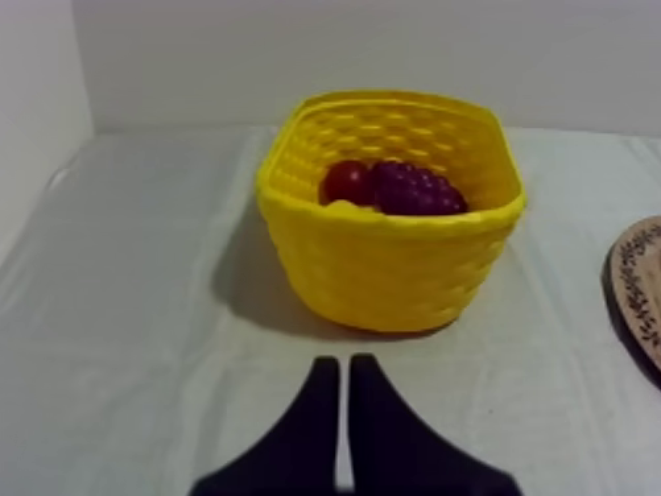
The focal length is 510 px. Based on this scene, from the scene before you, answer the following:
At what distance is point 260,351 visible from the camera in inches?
14.29

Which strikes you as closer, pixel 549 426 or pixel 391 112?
pixel 549 426

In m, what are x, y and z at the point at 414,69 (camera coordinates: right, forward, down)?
(0.112, 0.646, -0.239)

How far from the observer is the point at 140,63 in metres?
0.64

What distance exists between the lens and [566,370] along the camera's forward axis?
341 mm

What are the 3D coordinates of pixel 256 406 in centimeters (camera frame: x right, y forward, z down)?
(-4.9, 32.4, 10.5)

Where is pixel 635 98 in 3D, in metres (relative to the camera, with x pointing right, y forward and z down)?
(0.456, 0.642, -0.225)

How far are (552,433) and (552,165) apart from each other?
0.38 m

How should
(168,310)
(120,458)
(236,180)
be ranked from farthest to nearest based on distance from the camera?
1. (236,180)
2. (168,310)
3. (120,458)

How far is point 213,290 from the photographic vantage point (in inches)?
16.51

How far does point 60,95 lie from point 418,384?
0.58 meters

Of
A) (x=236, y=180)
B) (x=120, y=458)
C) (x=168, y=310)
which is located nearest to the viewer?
(x=120, y=458)

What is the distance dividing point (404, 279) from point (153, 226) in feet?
0.96

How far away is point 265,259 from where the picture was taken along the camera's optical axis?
1.466ft

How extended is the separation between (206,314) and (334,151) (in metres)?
0.21

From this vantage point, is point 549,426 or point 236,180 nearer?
point 549,426

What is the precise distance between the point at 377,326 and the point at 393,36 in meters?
0.42

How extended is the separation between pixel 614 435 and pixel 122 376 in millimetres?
353

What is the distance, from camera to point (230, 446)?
0.30 metres

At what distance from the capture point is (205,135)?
2.213ft

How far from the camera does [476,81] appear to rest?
65.0 centimetres

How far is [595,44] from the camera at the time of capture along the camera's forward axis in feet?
1.98
